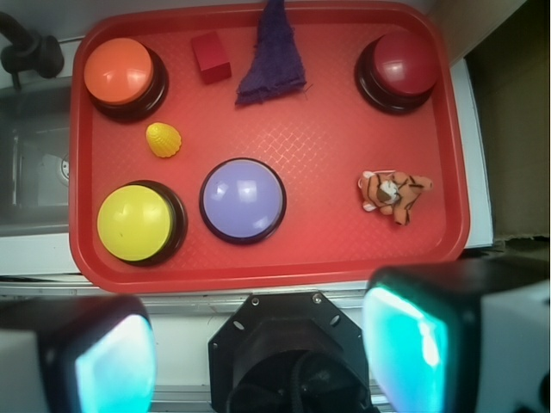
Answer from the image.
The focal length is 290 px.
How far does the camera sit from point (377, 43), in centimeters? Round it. 28 centimetres
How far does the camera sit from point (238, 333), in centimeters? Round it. 27 centimetres
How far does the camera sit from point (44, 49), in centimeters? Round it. 28 centimetres
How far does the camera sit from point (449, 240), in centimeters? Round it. 29 centimetres
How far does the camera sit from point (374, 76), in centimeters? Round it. 28 centimetres
